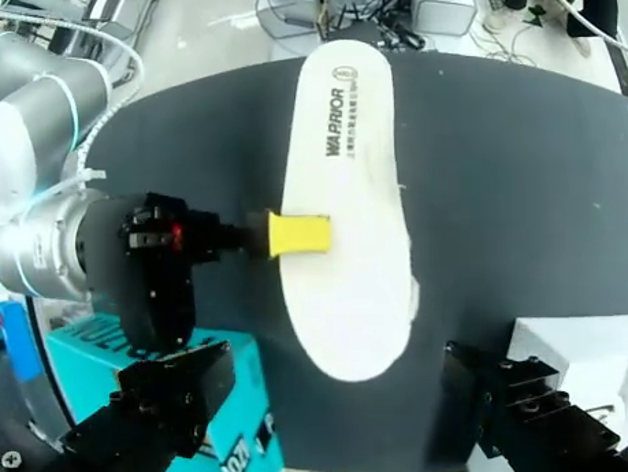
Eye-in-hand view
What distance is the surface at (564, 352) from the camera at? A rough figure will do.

20 cm

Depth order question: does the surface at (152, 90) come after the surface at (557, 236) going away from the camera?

yes

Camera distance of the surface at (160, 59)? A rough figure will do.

123 cm

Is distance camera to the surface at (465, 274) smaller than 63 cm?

yes

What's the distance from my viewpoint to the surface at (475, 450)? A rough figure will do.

32 cm

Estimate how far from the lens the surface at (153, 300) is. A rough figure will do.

16 cm

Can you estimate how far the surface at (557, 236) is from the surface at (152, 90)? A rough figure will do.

174 cm

